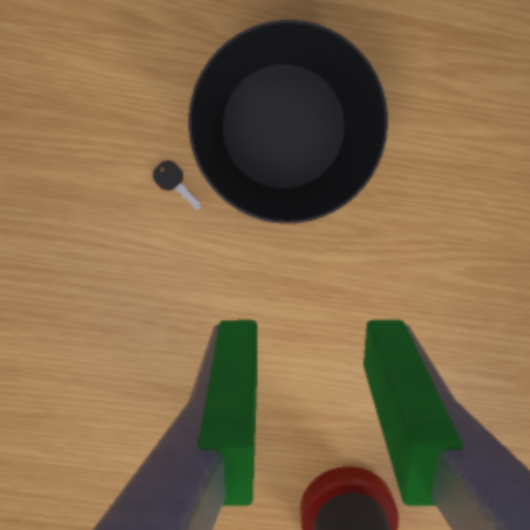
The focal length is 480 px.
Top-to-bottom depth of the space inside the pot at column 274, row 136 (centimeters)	7.3
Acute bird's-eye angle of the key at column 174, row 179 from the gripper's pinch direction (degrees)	48
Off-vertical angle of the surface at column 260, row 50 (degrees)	13
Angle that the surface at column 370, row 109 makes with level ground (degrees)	79
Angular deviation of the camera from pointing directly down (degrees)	15
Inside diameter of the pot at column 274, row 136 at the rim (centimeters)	13.0
